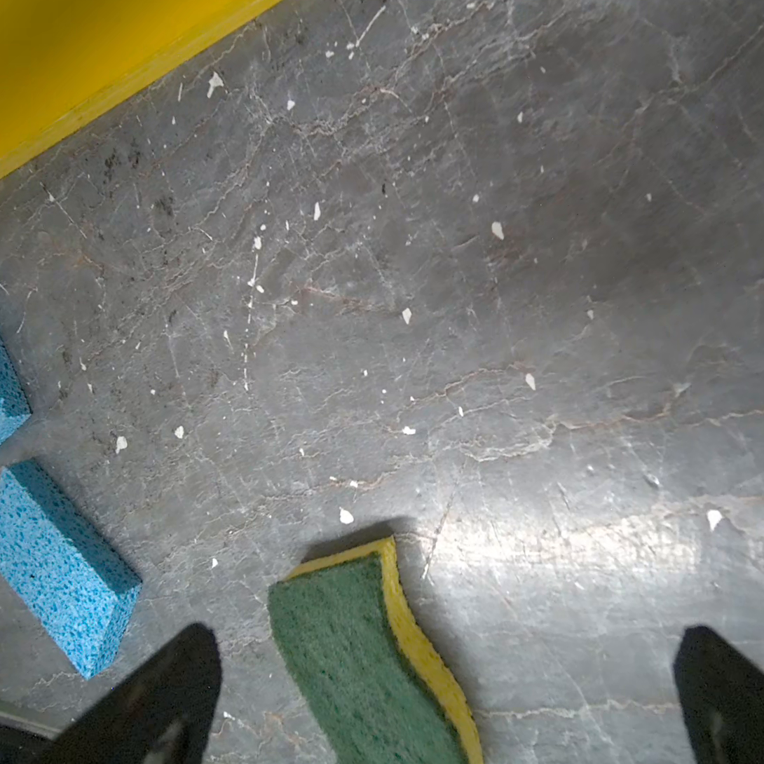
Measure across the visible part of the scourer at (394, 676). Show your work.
Real span ≈ 6.5 cm
Edge pixels: (313, 714), (439, 656)
Span in pixels = √((439 - 313)² + (714 - 656)²) = 139 px
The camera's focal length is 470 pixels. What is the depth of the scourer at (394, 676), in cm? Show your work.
Depth = focal length · real span / span in pixels = 470 · 6.5 / 139 = 22.0 cm
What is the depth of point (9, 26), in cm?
25.5
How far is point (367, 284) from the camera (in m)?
0.208
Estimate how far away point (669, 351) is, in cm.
16.7
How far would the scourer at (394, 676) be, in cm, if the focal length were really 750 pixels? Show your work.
Depth = focal length · real span / span in pixels = 750 · 6.5 / 139 = 35.1 cm
